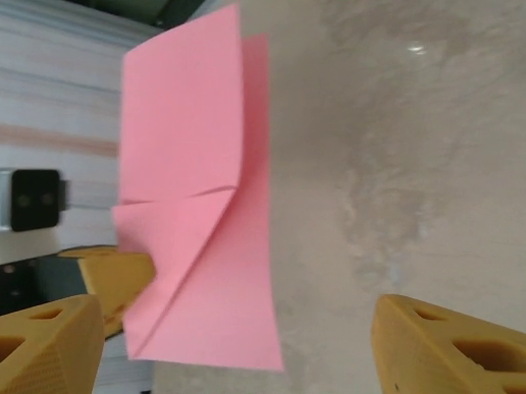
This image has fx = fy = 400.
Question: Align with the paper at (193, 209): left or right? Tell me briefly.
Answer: Left, no doubt.

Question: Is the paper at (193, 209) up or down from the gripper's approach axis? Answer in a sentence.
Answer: Move down.

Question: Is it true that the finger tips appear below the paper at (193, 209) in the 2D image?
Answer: Yes.

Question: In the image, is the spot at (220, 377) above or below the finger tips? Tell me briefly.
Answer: The spot at (220, 377) appears below the finger tips in the image.

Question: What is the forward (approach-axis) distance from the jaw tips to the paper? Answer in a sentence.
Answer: It's 0.119 m.

